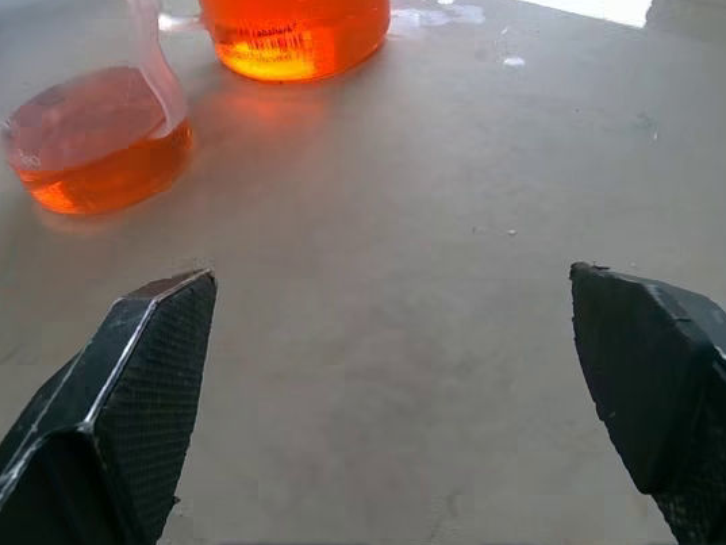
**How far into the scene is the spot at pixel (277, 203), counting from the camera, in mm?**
183 mm

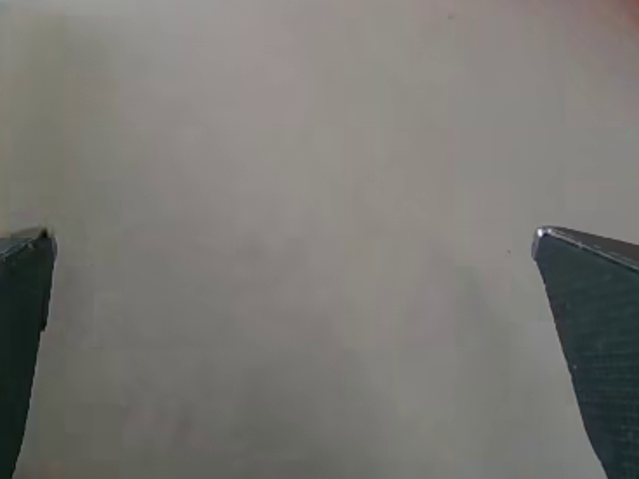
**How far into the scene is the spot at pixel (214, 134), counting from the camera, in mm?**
141 mm

